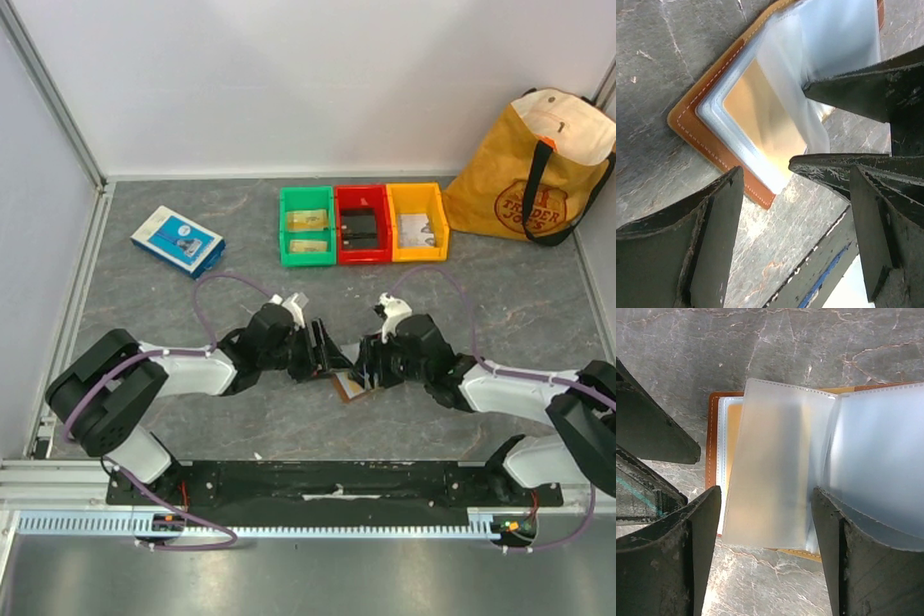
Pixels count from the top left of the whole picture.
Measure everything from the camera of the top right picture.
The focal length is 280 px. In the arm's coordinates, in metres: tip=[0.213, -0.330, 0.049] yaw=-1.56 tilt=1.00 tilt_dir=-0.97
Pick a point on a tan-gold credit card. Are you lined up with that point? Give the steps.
Tan-gold credit card: pixel (761, 117)
Going straight down, the gripper lands at: (751, 157)
Error right in the image ~ 0.009 m
Error up in the image ~ 0.023 m
Image right, in the arm's axes = (cos(yaw), sin(yaw)) = (cos(-1.56), sin(-1.56)) = (0.011, -1.000)
Image up, in the arm's axes = (-sin(yaw), cos(yaw)) = (1.000, 0.011)
Move = error right * image right + error up * image up = 0.009 * (0.011, -1.000) + 0.023 * (1.000, 0.011) = (0.023, -0.009) m
New position = tip + move = (0.213, -0.330) + (0.023, -0.009) = (0.236, -0.339) m
Length of the move = sqrt(0.023**2 + (-0.009)**2) = 0.025 m
Lined up (within 0.02 m)? 0.025 >= 0.02, so no
